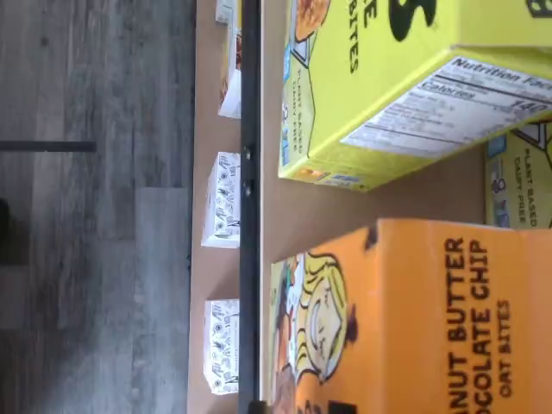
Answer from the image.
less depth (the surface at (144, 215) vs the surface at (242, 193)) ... surface at (242, 193)
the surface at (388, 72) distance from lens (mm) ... 154
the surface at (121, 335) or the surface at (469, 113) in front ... surface at (469, 113)
